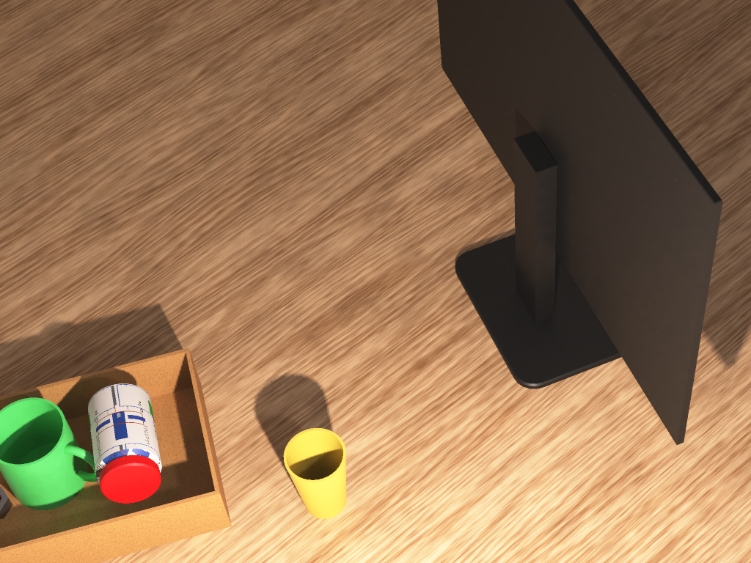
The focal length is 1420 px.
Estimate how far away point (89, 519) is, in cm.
160.0
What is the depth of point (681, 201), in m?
1.209
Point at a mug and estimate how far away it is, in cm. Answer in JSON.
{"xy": [32, 441], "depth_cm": 164.7}
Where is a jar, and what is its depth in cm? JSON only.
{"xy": [125, 443], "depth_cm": 152.1}
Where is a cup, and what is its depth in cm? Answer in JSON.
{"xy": [315, 463], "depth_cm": 157.4}
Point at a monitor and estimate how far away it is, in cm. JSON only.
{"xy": [581, 205], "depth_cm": 146.7}
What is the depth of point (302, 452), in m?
1.550
